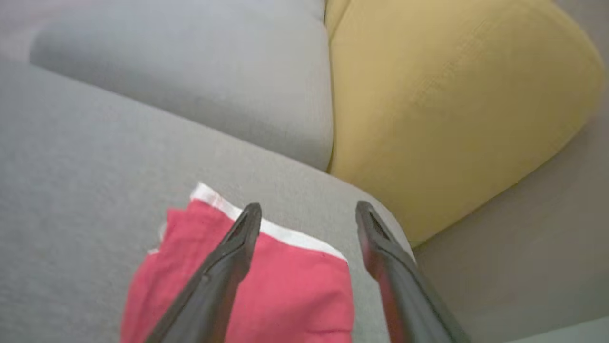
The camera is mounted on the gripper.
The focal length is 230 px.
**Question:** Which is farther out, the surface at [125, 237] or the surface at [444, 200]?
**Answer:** the surface at [444, 200]

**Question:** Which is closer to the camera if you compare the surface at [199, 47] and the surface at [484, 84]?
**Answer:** the surface at [484, 84]

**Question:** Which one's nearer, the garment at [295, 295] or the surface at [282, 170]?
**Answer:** the garment at [295, 295]

